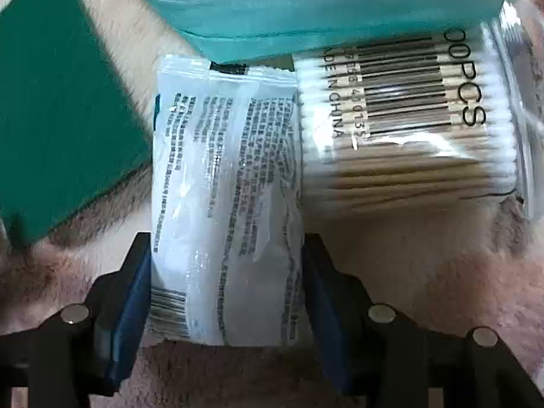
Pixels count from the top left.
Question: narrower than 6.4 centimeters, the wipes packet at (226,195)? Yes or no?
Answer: yes

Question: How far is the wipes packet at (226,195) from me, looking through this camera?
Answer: approximately 10.4 centimeters

